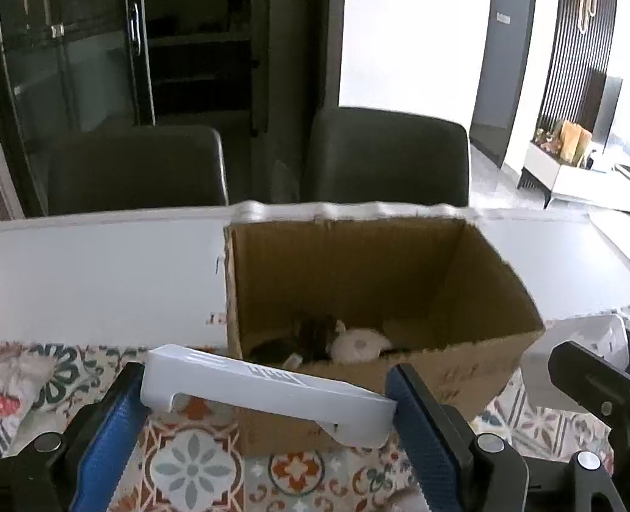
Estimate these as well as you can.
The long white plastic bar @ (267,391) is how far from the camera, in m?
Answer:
0.099 m
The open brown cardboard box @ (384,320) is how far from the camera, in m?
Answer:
0.422 m
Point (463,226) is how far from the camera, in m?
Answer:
0.352 m
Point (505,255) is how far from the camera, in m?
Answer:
0.580 m
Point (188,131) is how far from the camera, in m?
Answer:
0.615 m
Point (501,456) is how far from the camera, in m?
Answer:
0.065 m
